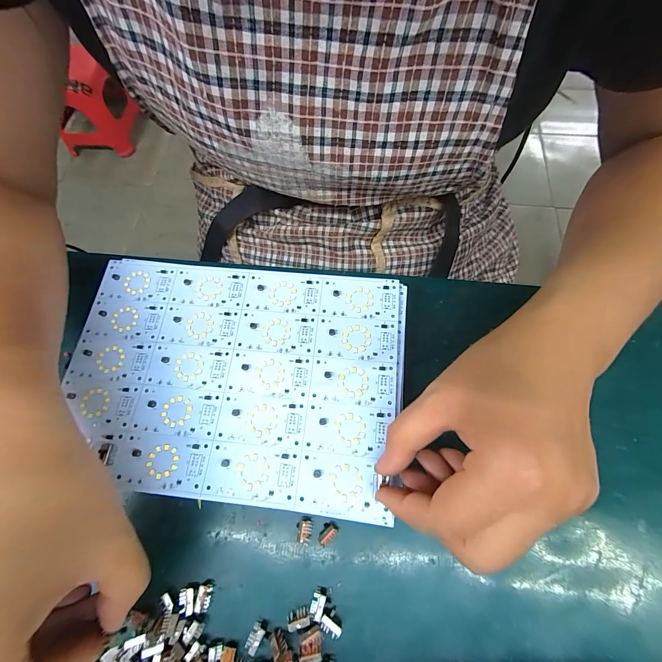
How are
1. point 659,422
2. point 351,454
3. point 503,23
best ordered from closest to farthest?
point 503,23
point 351,454
point 659,422

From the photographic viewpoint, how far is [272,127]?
16.7 cm

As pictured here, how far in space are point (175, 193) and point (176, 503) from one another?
1441 mm

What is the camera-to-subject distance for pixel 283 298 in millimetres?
237

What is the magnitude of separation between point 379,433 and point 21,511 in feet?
0.596

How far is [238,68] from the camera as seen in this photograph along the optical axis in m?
0.148

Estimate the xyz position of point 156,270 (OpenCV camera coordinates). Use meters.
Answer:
(-0.143, -0.049, 0.248)

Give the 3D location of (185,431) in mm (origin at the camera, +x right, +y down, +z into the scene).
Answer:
(-98, 68, 205)

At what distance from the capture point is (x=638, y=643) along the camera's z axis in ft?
0.579

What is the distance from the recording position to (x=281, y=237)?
0.896 ft

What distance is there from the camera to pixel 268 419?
207mm

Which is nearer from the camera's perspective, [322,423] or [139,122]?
[322,423]

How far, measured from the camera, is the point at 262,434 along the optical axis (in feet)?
0.668

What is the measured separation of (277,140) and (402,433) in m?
0.178

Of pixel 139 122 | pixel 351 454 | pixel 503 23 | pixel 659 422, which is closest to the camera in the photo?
pixel 503 23

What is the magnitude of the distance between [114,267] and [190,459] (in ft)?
0.558

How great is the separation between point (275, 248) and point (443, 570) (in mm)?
280

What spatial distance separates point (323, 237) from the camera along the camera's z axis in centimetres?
26.4

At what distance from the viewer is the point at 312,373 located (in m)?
0.217

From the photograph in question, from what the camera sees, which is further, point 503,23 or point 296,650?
point 296,650

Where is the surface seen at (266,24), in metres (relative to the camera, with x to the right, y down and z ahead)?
(-0.030, -0.142, 0.140)

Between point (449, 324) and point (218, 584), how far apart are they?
9.63 inches

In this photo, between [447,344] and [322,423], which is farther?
[447,344]
